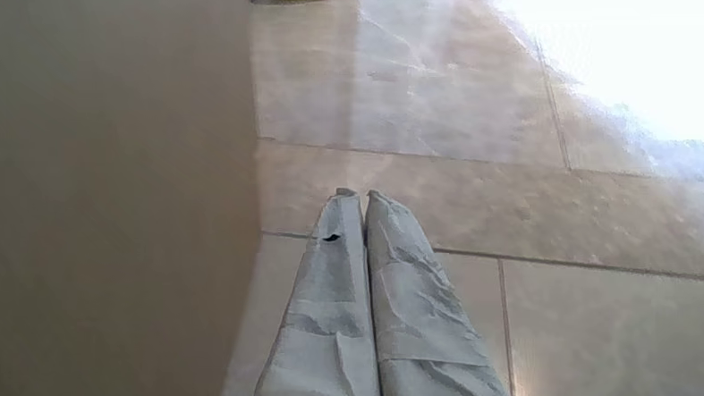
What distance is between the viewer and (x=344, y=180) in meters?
1.140

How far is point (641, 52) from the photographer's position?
5.081 ft

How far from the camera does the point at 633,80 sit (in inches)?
56.99

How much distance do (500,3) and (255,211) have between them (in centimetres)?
112.7

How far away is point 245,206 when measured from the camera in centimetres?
84.9

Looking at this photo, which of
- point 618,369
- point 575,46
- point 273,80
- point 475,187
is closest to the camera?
point 618,369

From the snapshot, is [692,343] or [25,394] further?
[692,343]

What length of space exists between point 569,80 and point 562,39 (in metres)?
0.198

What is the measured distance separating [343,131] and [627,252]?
58.5 centimetres

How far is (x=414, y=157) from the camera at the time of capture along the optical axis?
1193mm

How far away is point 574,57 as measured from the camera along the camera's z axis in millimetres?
1520

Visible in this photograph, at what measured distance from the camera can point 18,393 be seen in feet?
0.946

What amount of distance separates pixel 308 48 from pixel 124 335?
3.816ft

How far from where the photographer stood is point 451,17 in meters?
1.646

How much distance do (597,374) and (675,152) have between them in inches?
23.96

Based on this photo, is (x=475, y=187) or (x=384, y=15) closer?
(x=475, y=187)

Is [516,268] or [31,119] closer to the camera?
[31,119]

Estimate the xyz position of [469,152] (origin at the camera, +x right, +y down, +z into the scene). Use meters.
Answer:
(0.234, -0.091, 1.217)

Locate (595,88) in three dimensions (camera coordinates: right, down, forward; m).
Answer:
(0.559, -0.250, 1.414)

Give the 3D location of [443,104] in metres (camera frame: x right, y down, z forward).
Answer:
(0.200, -0.208, 1.342)

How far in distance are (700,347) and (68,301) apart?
91.2cm

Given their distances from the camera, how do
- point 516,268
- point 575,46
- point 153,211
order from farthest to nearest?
point 575,46 > point 516,268 > point 153,211

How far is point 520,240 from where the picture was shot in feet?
3.419
